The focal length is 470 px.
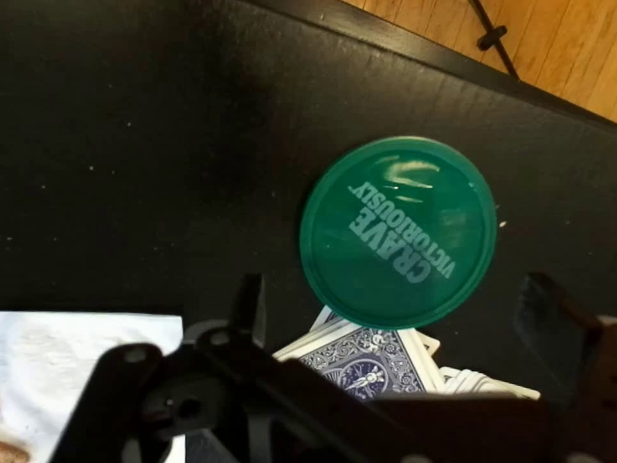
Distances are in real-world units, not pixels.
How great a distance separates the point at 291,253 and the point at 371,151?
0.058m

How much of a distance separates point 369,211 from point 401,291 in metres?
0.041

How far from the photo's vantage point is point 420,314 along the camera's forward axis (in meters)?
0.219

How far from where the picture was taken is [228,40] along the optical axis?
0.181m

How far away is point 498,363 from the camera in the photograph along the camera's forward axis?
0.252m

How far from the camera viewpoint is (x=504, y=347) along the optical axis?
0.818 feet

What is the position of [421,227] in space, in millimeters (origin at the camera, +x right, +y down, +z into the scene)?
(50, -2, 207)

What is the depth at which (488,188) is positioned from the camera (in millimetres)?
206

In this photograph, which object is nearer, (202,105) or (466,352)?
(202,105)

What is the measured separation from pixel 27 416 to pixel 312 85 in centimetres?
20.5

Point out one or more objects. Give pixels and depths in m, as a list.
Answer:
- dark-green lid [398,232]: 0.206 m

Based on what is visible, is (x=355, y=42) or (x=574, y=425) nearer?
(x=574, y=425)

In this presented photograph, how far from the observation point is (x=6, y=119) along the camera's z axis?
18.2 centimetres

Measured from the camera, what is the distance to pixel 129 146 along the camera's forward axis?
0.190 meters

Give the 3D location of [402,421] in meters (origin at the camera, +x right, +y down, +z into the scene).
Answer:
(0.017, 0.034, 0.085)

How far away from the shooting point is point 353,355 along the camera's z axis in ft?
0.780

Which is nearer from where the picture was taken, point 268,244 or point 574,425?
point 574,425

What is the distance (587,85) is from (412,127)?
38.13 inches
